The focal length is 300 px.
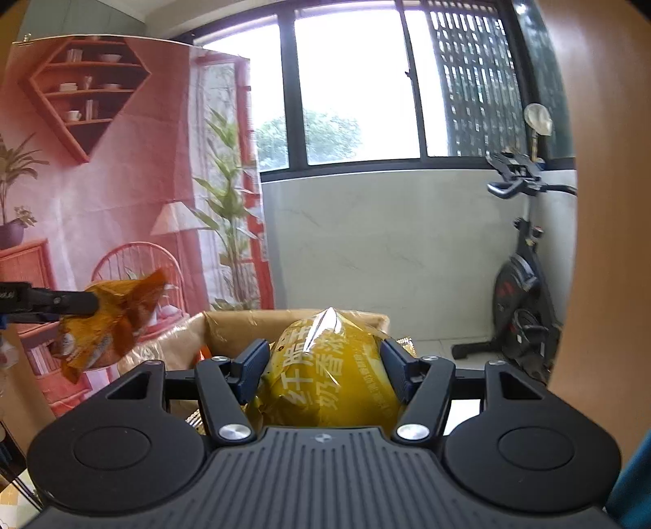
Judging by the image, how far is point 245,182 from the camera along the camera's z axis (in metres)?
1.42

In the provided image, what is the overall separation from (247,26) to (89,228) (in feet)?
5.64

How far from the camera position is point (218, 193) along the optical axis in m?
1.30

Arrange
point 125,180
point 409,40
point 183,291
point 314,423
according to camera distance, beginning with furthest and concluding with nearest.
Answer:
1. point 409,40
2. point 183,291
3. point 125,180
4. point 314,423

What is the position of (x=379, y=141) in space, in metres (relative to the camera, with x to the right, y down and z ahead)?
(0.315, -0.757, 1.619)

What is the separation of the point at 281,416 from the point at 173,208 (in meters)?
1.24

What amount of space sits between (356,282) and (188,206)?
38.97 inches

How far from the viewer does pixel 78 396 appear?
2.602 feet

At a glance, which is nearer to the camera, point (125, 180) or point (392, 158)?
point (125, 180)

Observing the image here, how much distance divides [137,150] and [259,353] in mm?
1215

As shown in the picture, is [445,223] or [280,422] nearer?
[280,422]

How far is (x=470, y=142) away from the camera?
5.034ft

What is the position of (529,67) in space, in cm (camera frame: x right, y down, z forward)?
(127.1, -127.3, 123.4)

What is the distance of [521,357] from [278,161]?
172.6 centimetres

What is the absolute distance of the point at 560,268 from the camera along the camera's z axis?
115.9 centimetres

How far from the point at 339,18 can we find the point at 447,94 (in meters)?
0.86

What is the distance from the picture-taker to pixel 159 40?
891mm

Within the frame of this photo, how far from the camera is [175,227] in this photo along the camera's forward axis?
1.15 m

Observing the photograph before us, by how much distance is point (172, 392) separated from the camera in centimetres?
8.1

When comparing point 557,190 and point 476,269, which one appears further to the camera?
point 476,269

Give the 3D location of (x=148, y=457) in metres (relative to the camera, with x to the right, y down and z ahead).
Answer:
(-0.034, 0.036, 0.044)

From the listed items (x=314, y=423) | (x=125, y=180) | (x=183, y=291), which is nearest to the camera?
(x=314, y=423)

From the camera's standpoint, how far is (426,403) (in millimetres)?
68
